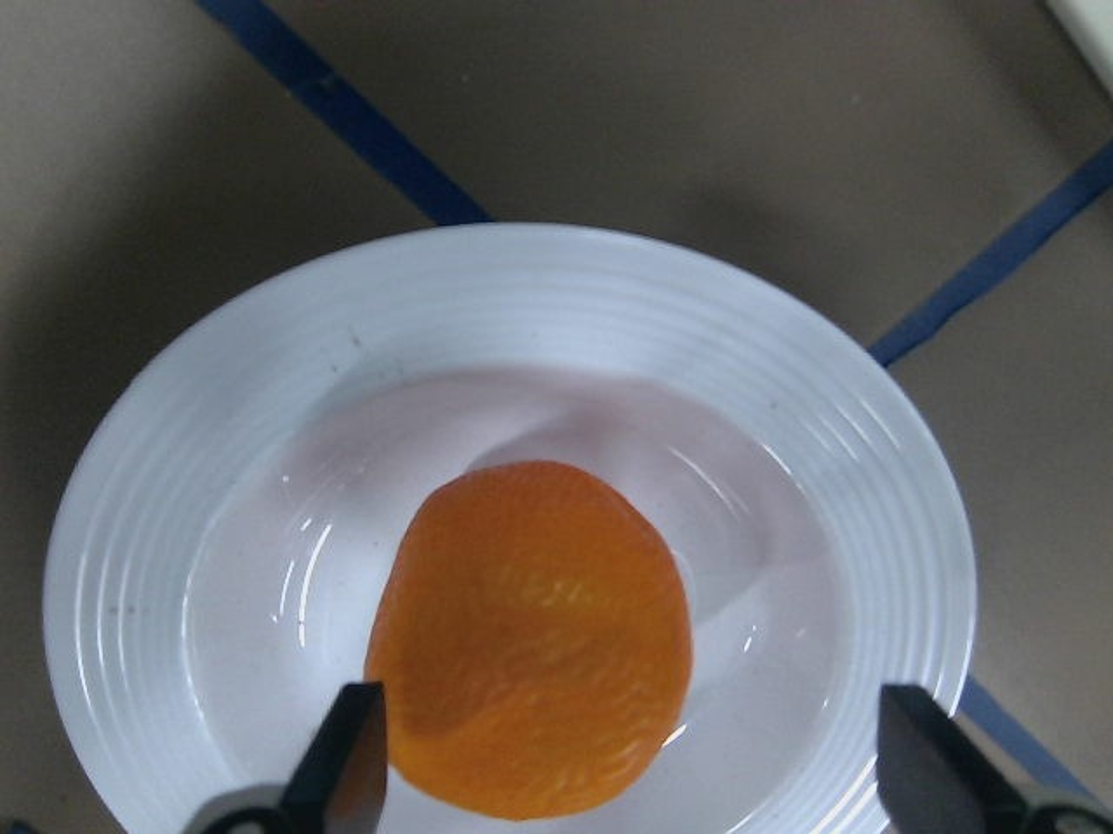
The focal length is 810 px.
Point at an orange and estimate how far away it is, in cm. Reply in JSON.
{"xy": [531, 647], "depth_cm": 14.6}
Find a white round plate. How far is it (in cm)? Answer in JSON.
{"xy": [246, 494], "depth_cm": 18.2}
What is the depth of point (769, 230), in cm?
19.2
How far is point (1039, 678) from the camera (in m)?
0.25
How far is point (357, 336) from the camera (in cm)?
16.3
